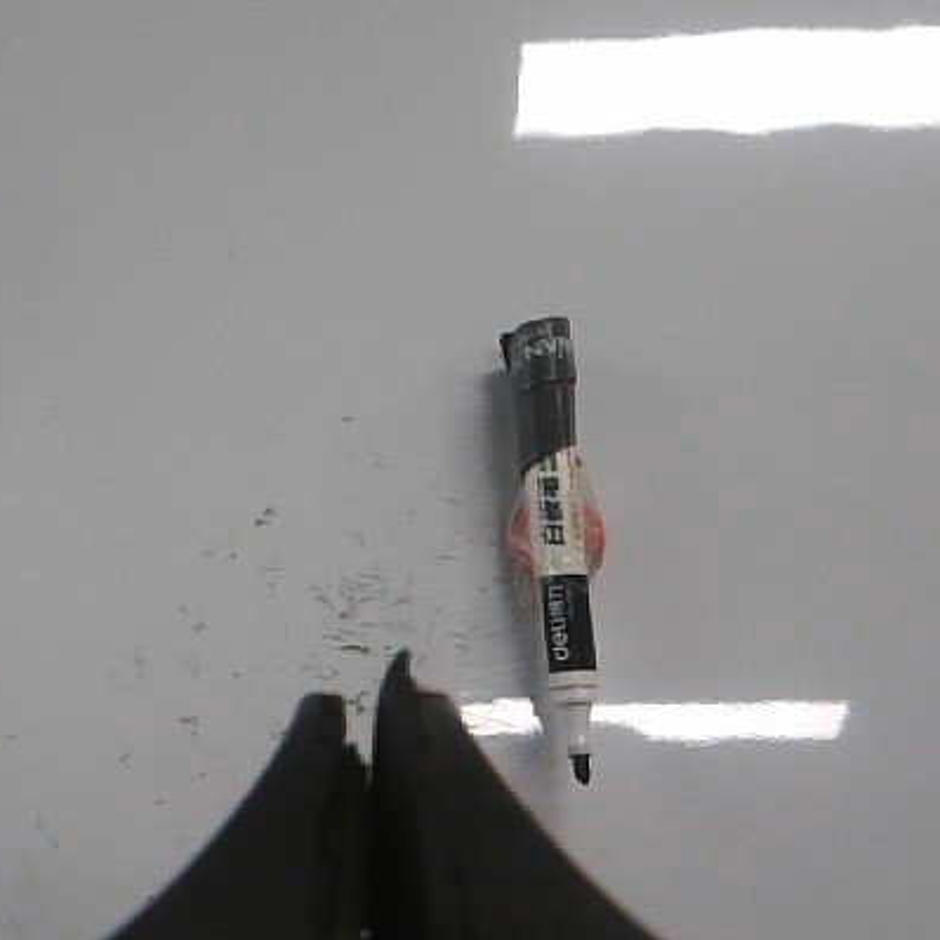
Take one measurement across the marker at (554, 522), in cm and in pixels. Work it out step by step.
Physical size ~ 13.2 cm
Opposite edges: (549, 319), (560, 755)
Size in the image = sqrt((560 - 549)**2 + (755 - 319)**2) = 436 px
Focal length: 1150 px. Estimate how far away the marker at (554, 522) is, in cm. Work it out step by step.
Distance from the camera = focal length * physical size / size in the image = 1150 * 13.2 / 436 = 34.8 cm
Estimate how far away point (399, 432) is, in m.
0.372
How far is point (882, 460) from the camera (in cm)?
36.8
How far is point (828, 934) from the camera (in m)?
0.332
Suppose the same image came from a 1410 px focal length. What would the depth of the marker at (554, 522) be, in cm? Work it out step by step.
Distance from the camera = focal length * physical size / size in the image = 1410 * 13.2 / 436 = 42.7 cm
